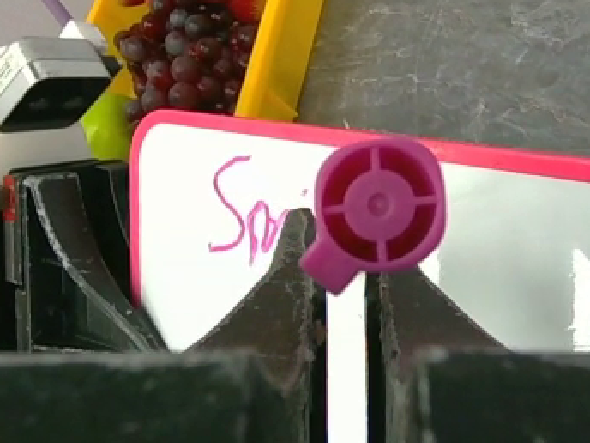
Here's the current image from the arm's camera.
| the surface at (91, 138) z-depth | 52 cm |
| closest to lens, the surface at (31, 263) or the surface at (345, 356) | the surface at (345, 356) |
| camera range to the surface at (331, 71) | 49 cm |
